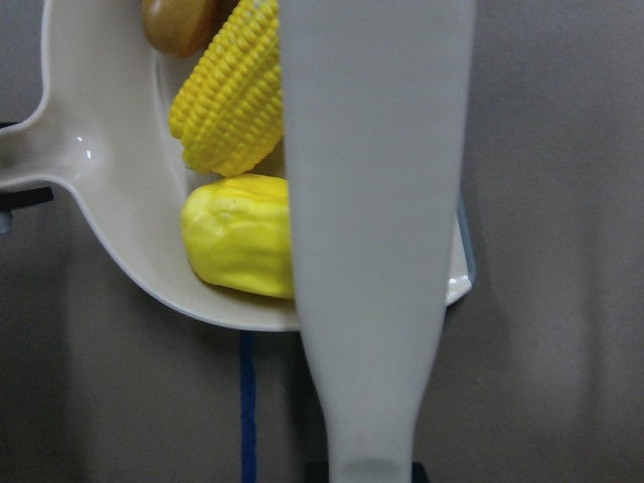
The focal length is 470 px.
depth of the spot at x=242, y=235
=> approx. 21.1 centimeters
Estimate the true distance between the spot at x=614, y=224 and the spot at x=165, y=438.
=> approx. 27.7 centimeters
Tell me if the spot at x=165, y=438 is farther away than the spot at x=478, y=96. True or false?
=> true
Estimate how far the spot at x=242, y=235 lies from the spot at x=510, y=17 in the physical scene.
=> approx. 16.9 centimeters
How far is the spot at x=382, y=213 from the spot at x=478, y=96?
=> approx. 15.3 centimeters
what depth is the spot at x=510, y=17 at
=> approx. 22.8 centimeters
